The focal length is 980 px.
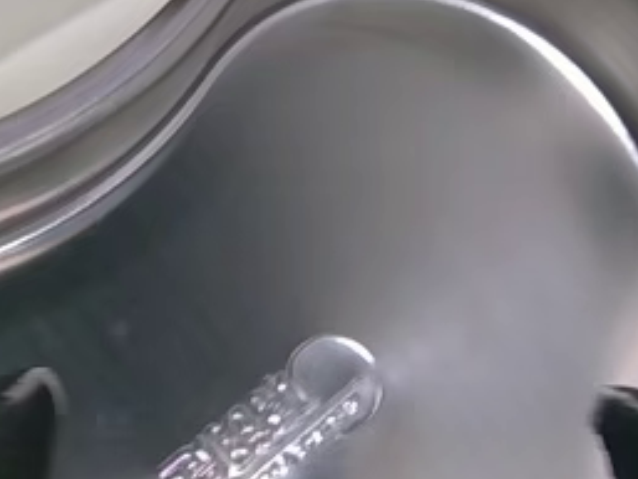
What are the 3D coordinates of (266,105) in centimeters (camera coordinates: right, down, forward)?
(-0.8, -2.0, 15.0)

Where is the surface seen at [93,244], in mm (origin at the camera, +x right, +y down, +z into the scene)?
(-32, 1, 137)

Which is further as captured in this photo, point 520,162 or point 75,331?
point 520,162

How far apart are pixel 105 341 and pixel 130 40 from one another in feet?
0.13

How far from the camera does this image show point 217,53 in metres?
0.14

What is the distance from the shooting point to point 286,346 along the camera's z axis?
14.3 cm

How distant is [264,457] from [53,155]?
5.2 centimetres

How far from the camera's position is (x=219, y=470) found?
13.5cm

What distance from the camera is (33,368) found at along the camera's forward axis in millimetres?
130

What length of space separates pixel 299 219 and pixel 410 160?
2.1 cm

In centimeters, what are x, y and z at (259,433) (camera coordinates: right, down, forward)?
(-0.9, 2.8, 13.8)

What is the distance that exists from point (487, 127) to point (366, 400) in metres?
0.05

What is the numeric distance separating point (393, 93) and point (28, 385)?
0.08 m

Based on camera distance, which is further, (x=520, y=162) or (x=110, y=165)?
(x=520, y=162)

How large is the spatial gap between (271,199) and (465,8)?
0.04m

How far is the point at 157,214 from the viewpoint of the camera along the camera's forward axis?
5.56 inches

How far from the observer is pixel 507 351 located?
15.5 centimetres

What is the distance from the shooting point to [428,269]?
153 millimetres

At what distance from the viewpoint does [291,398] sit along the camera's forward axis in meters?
0.14

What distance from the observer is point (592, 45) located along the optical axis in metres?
0.16

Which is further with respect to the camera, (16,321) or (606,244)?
(606,244)
